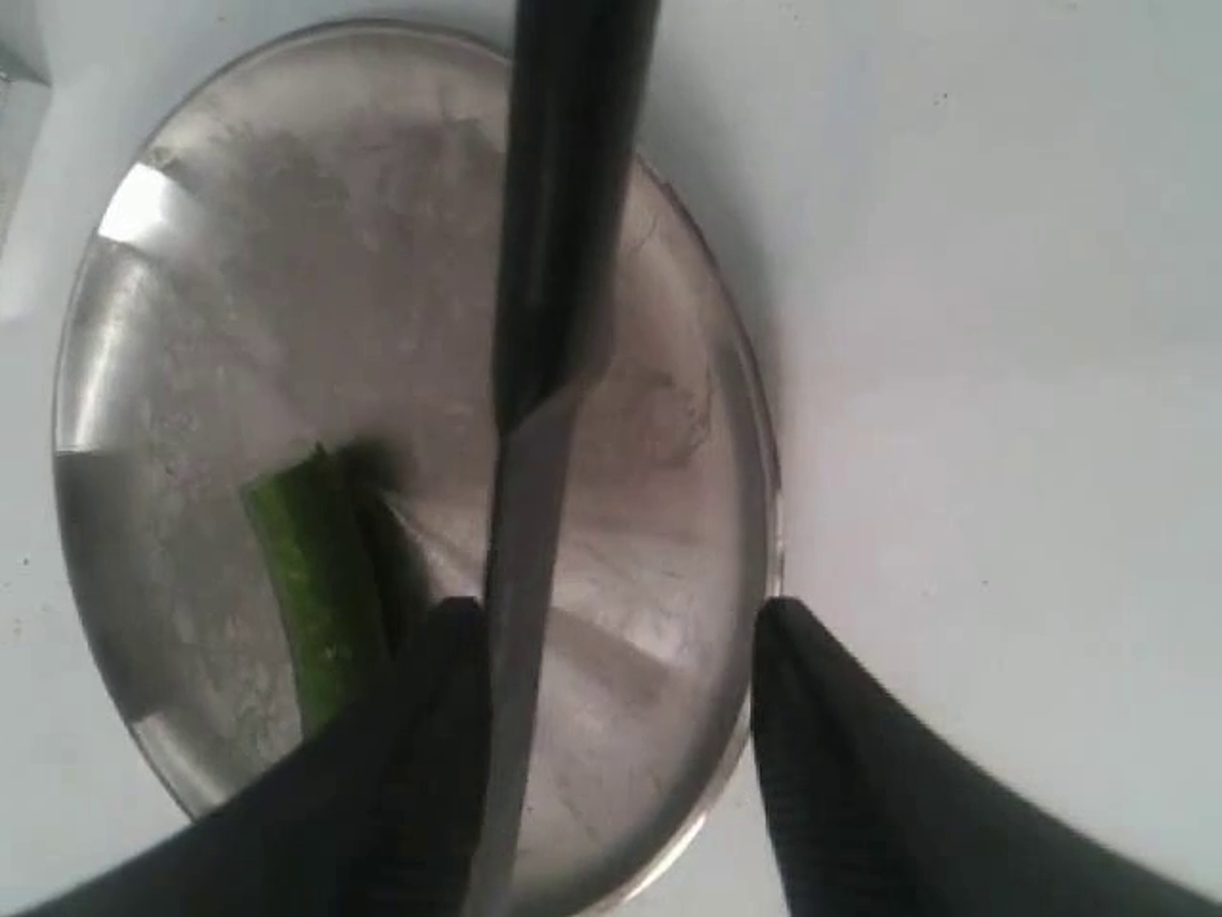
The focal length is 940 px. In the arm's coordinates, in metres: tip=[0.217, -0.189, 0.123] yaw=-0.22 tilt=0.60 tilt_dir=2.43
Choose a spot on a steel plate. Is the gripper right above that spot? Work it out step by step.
Steel plate: at (291, 266)
Going straight down, the gripper lands at: (863, 520)
Error right in the image ≈ -0.179 m
Error up in the image ≈ 0.061 m
Image right, in the arm's axes = (cos(yaw), sin(yaw)) = (cos(-0.22), sin(-0.22)) = (0.976, -0.218)
Image up, in the arm's axes = (-sin(yaw), cos(yaw)) = (0.218, 0.976)
Move = error right × image right + error up × image up = -0.179 × (0.976, -0.218) + 0.061 × (0.218, 0.976) = (-0.161, 0.099) m
Target = tip + move = (0.217, -0.189) + (-0.161, 0.099) = (0.056, -0.090) m
Distance to move = √((-0.161)² + 0.099²) = 0.189 m
Lined up (within 0.02 m)? 0.189 ≥ 0.02, so no
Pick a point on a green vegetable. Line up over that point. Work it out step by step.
Green vegetable: at (298, 507)
Going straight down, the gripper lands at: (863, 520)
Error right in the image ≈ -0.149 m
Error up in the image ≈ -0.008 m
Image right, in the arm's axes = (cos(yaw), sin(yaw)) = (cos(-0.22), sin(-0.22)) = (0.976, -0.218)
Image up, in the arm's axes = (-sin(yaw), cos(yaw)) = (0.218, 0.976)
Move = error right × image right + error up × image up = -0.149 × (0.976, -0.218) + (-0.008) × (0.218, 0.976) = (-0.147, 0.025) m
Target = tip + move = (0.217, -0.189) + (-0.147, 0.025) = (0.070, -0.164) m
Distance to move = √((-0.147)² + 0.025²) = 0.149 m
Already lined up (within 0.02 m)? 0.149 ≥ 0.02, so no
